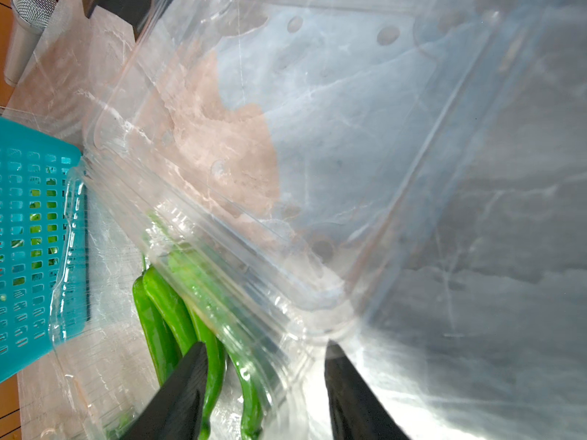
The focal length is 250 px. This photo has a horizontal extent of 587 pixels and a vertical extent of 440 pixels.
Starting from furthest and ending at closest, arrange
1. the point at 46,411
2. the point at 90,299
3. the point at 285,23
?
the point at 46,411 → the point at 90,299 → the point at 285,23

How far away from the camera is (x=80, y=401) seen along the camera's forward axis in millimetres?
282

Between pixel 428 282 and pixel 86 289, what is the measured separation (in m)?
0.331

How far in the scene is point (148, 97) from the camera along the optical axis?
0.187 metres

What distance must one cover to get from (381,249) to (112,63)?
0.917 ft

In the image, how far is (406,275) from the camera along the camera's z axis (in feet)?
0.346

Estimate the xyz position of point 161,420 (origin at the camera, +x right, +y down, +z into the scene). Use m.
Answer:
(-0.033, 0.046, 0.058)

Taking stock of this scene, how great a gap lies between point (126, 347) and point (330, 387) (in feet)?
0.739

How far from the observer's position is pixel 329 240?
12.0 cm

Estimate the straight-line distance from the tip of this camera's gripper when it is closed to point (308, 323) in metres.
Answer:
0.035

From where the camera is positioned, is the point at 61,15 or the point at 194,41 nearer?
the point at 194,41

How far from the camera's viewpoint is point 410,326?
0.106 metres

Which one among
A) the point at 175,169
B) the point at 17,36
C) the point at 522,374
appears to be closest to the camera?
the point at 522,374

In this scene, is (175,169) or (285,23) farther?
(175,169)

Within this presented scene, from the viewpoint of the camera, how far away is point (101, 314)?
0.806ft

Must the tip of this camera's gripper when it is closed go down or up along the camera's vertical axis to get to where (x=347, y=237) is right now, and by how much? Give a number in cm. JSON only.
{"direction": "up", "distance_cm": 4.1}

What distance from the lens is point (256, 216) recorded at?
140 millimetres

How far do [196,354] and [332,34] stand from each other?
13.7 cm

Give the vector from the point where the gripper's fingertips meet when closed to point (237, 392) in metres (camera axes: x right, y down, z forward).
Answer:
(-0.024, 0.051, 0.057)

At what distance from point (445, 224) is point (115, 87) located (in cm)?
27.9

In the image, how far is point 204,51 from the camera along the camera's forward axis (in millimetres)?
155

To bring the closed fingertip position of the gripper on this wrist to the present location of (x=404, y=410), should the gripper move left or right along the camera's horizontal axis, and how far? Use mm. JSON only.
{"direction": "right", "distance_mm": 55}

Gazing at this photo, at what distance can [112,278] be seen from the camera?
0.229m

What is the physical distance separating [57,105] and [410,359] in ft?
1.481

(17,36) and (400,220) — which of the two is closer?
(400,220)

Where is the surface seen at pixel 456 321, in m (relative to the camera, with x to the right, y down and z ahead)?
(0.058, 0.034, 0.099)

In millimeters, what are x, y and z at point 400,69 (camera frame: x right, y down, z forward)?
(42, -56, 103)
